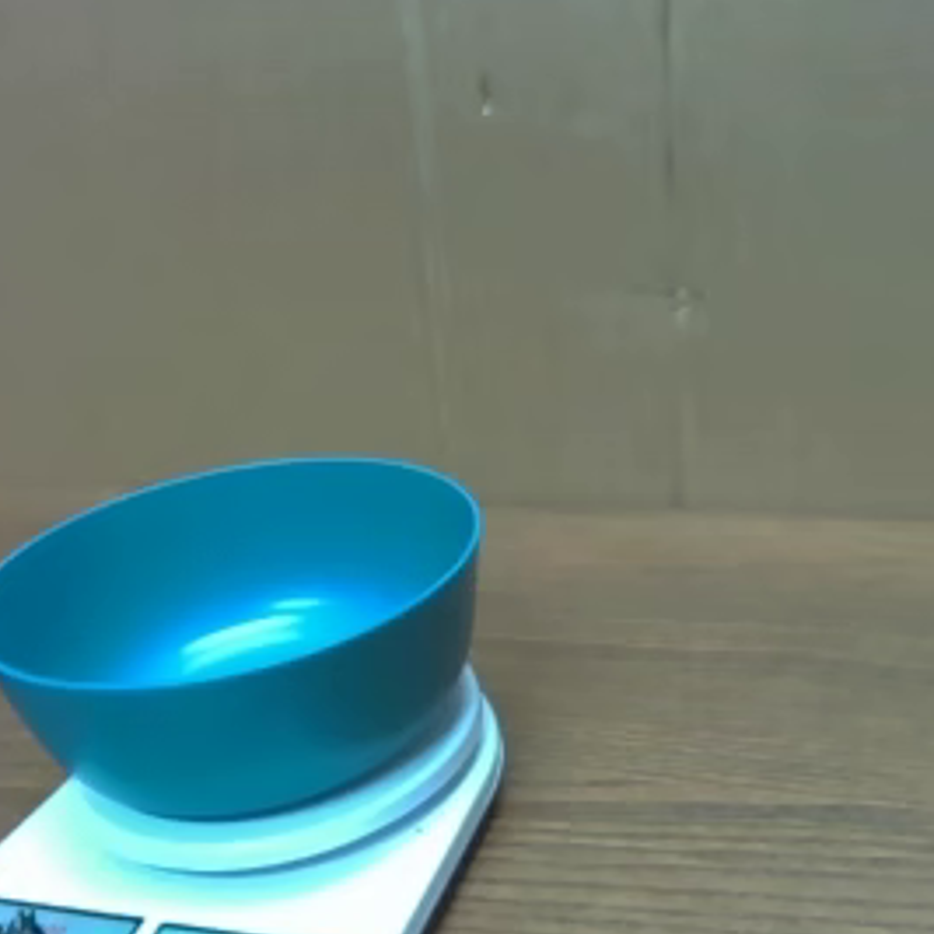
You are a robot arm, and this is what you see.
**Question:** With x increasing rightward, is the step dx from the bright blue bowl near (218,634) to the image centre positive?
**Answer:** yes

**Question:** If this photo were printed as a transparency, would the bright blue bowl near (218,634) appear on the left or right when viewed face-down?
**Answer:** right

